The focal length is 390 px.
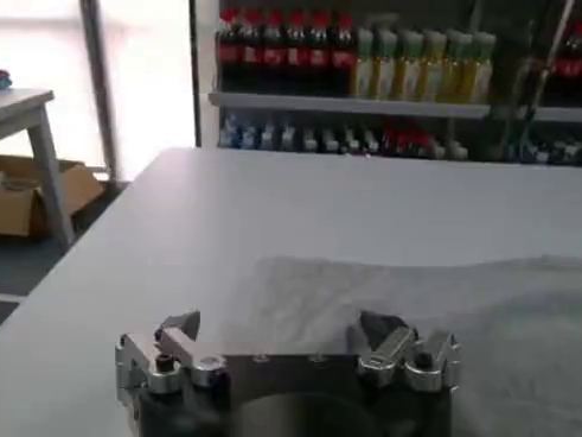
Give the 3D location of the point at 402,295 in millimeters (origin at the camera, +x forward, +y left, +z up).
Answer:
(307, -84, -59)

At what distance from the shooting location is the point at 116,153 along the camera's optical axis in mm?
2012

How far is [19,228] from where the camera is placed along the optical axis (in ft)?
5.120

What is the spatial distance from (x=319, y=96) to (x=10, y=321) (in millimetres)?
1131

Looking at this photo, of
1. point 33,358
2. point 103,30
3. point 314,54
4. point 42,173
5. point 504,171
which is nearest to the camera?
point 33,358

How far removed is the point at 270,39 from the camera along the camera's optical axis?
1.200 metres

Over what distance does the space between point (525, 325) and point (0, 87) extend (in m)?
1.155

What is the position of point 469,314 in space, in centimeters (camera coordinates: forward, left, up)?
(28.9, -12.7, -6.8)

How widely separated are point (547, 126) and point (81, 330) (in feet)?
5.510

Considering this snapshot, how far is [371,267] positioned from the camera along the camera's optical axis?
33.6 cm

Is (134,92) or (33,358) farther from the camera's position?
(134,92)

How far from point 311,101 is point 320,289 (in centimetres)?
103.0

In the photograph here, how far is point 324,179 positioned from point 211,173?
14.3cm

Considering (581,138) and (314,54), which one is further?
(581,138)

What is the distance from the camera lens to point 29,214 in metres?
1.557

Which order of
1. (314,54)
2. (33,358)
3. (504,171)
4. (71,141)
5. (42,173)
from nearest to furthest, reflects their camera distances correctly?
1. (33,358)
2. (504,171)
3. (42,173)
4. (314,54)
5. (71,141)

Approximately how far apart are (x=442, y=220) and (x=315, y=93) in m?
0.932

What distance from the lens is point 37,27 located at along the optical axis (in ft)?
5.759

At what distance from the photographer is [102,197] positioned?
2.024 m

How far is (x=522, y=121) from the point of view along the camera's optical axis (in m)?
1.187

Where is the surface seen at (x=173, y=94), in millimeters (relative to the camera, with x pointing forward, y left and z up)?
(1879, 577, 607)

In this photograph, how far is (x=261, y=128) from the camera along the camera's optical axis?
1467 millimetres

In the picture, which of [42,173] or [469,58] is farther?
[469,58]
